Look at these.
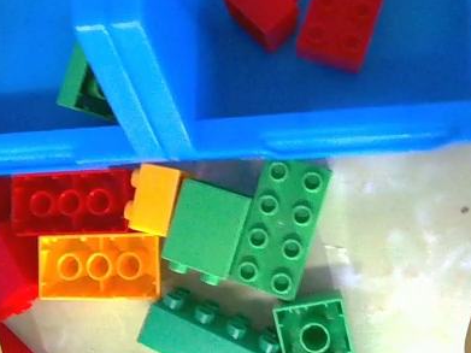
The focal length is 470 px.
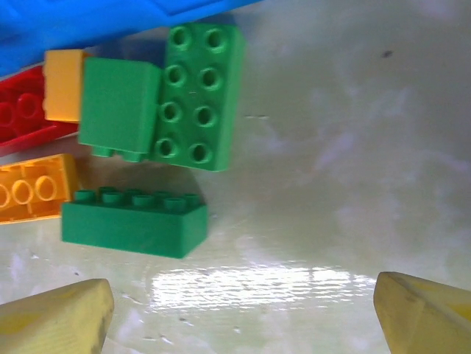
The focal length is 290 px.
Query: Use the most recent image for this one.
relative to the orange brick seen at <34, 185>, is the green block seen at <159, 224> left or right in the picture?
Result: Right.
